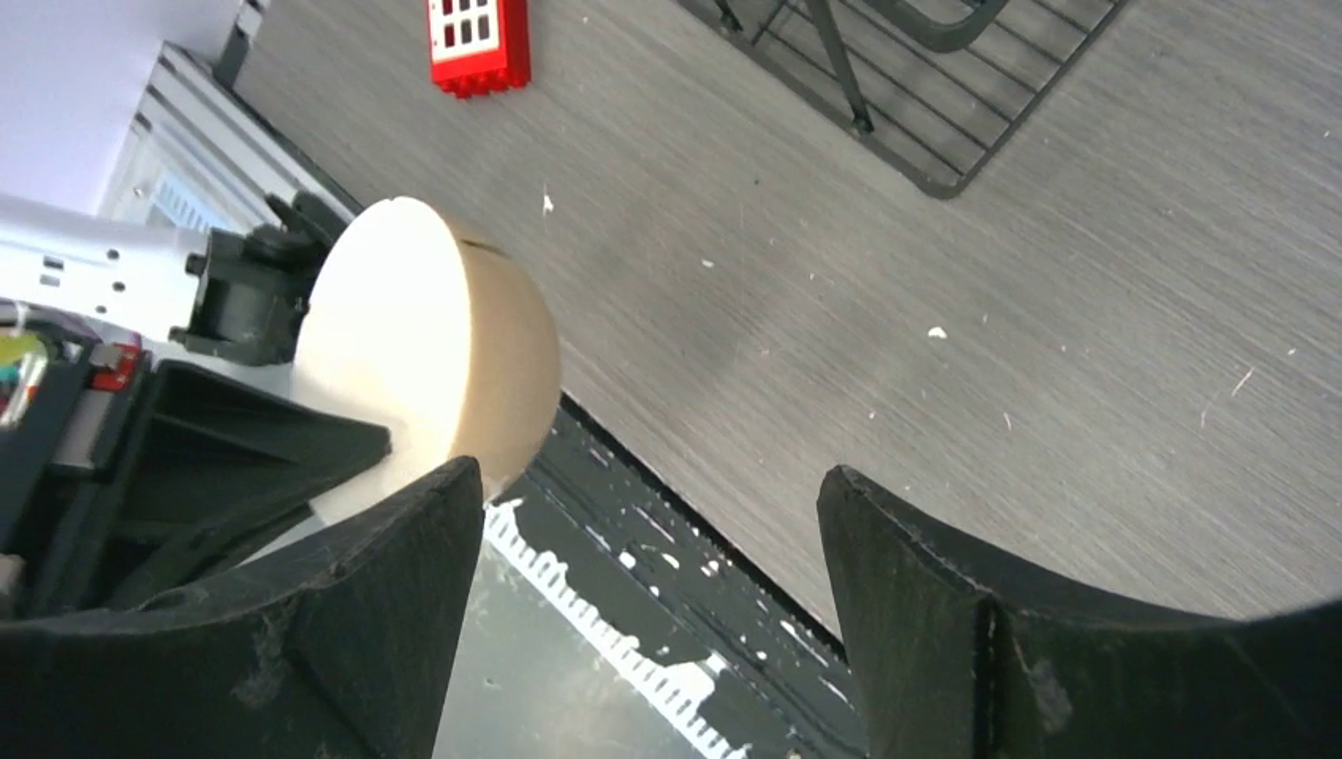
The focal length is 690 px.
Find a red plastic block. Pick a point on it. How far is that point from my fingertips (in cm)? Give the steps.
Where the fingertips would meet: at (648, 471), depth: about 14.9 cm
Red plastic block: at (500, 43), depth: about 45.8 cm
Forward = object depth - fingertip depth = 45.8 - 14.9 = 30.9 cm
Right of the fingertips: about -10.6 cm
Down from the fingertips: about -25.0 cm
Straight-line distance = sqrt(forward^2 + right^2 + down^2) = sqrt(30.9^2 + (-10.6)^2 + (-25.0)^2) = 41.1 cm
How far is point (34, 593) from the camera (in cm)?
17.1
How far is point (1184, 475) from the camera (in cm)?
37.0
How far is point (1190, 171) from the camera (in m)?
0.356
